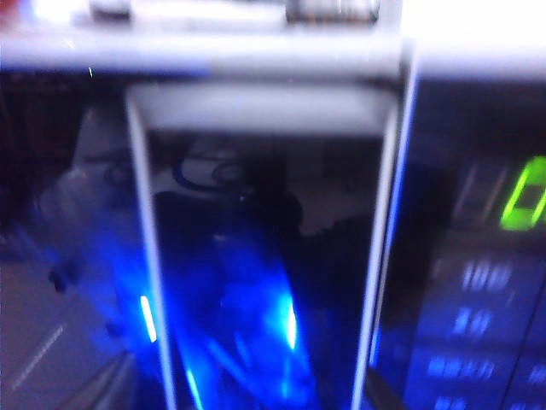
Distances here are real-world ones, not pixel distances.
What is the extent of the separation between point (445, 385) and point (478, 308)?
0.03 m

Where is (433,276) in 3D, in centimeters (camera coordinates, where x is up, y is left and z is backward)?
(-1.8, -3.8, -9.6)

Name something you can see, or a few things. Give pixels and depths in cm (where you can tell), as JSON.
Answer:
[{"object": "green display", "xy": [525, 195], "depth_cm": 8.5}, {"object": "vertical handle strip", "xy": [265, 257]}]

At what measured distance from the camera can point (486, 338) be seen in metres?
0.10

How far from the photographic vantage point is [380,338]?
10.6 cm

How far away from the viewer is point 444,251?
0.305 feet

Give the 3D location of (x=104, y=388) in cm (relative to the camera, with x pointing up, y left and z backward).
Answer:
(-4.0, 3.8, -8.5)

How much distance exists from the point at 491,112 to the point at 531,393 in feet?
0.26

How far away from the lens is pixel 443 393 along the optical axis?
4.32 inches

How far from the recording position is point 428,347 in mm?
105

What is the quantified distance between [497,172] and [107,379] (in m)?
0.10

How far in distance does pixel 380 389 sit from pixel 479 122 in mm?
60

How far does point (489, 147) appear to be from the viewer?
0.08m

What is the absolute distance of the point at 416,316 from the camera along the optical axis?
101 millimetres

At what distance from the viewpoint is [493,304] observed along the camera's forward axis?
0.10 metres
